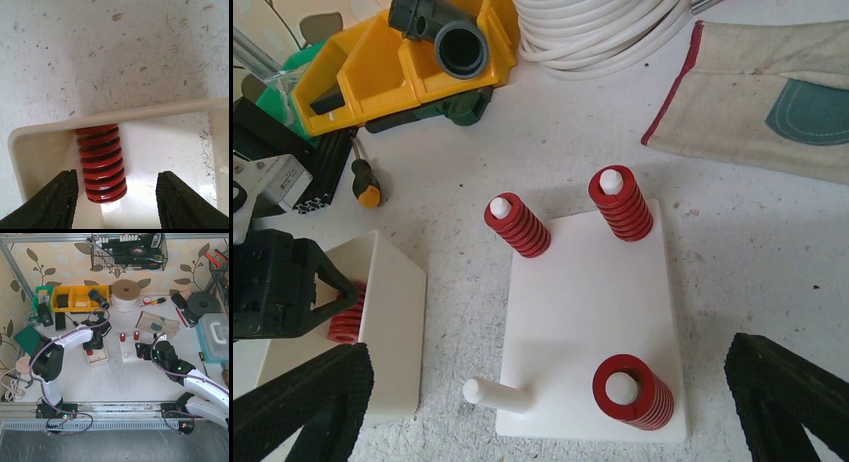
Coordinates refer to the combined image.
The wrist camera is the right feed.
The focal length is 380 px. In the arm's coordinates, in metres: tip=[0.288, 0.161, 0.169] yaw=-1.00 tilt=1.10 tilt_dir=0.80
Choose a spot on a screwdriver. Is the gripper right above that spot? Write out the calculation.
Screwdriver: at (362, 180)
Where the gripper would land: (629, 409)
Gap right in the image ≈ -0.300 m
Gap up in the image ≈ 0.275 m
Image right, in the arm's axes = (cos(yaw), sin(yaw)) = (cos(-1.00), sin(-1.00)) = (0.540, -0.841)
Image up, in the arm's axes = (-sin(yaw), cos(yaw)) = (0.841, 0.540)
Move = gap right × image right + gap up × image up = -0.300 × (0.540, -0.841) + 0.275 × (0.841, 0.540) = (0.069, 0.401) m
Target = tip + move = (0.288, 0.161) + (0.069, 0.401) = (0.357, 0.562) m
Length of the move = √(0.069² + 0.401²) = 0.407 m
Lined up (within 0.02 m)? 0.407 ≥ 0.02, so no
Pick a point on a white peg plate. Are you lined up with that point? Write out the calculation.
White peg plate: at (589, 318)
Where the gripper would land: (629, 409)
Gap right in the image ≈ -0.032 m
Gap up in the image ≈ 0.065 m
Image right, in the arm's axes = (cos(yaw), sin(yaw)) = (cos(-1.00), sin(-1.00)) = (0.540, -0.841)
Image up, in the arm's axes = (-sin(yaw), cos(yaw)) = (0.841, 0.540)
Move = gap right × image right + gap up × image up = -0.032 × (0.540, -0.841) + 0.065 × (0.841, 0.540) = (0.037, 0.062) m
Target = tip + move = (0.288, 0.161) + (0.037, 0.062) = (0.325, 0.223) m
Length of the move = √(0.037² + 0.062²) = 0.072 m
Lined up (within 0.02 m)? 0.072 ≥ 0.02, so no
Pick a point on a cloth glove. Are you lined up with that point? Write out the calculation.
Cloth glove: at (772, 97)
Where the gripper would land: (629, 409)
Gap right in the image ≈ 0.123 m
Gap up in the image ≈ 0.211 m
Image right, in the arm's axes = (cos(yaw), sin(yaw)) = (cos(-1.00), sin(-1.00)) = (0.540, -0.841)
Image up, in the arm's axes = (-sin(yaw), cos(yaw)) = (0.841, 0.540)
Move = gap right × image right + gap up × image up = 0.123 × (0.540, -0.841) + 0.211 × (0.841, 0.540) = (0.244, 0.010) m
Target = tip + move = (0.288, 0.161) + (0.244, 0.010) = (0.532, 0.171) m
Length of the move = √(0.244² + 0.010²) = 0.244 m
Lined up (within 0.02 m)? 0.244 ≥ 0.02, so no
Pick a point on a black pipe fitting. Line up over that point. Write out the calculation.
Black pipe fitting: at (460, 44)
Where the gripper would land: (629, 409)
Gap right in the image ≈ -0.136 m
Gap up in the image ≈ 0.373 m
Image right, in the arm's axes = (cos(yaw), sin(yaw)) = (cos(-1.00), sin(-1.00)) = (0.540, -0.841)
Image up, in the arm's axes = (-sin(yaw), cos(yaw)) = (0.841, 0.540)
Move = gap right × image right + gap up × image up = -0.136 × (0.540, -0.841) + 0.373 × (0.841, 0.540) = (0.240, 0.316) m
Target = tip + move = (0.288, 0.161) + (0.240, 0.316) = (0.528, 0.477) m
Length of the move = √(0.240² + 0.316²) = 0.397 m
Lined up already (within 0.02 m)? 0.397 ≥ 0.02, so no
